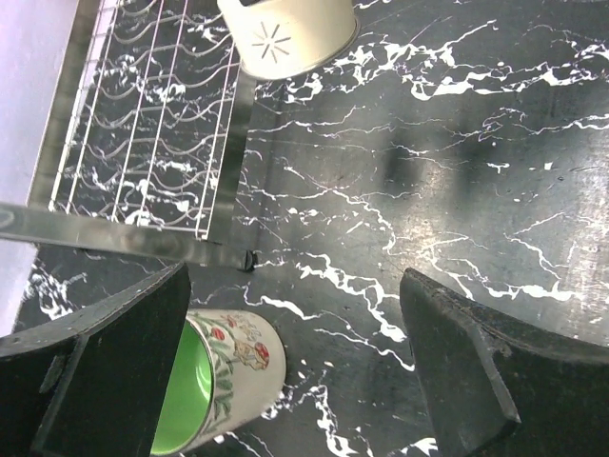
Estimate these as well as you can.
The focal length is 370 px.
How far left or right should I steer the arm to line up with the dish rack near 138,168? left by 0.206 m
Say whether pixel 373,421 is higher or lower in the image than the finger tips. lower
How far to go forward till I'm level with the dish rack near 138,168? 0.287 m
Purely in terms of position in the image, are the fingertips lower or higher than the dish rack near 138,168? lower
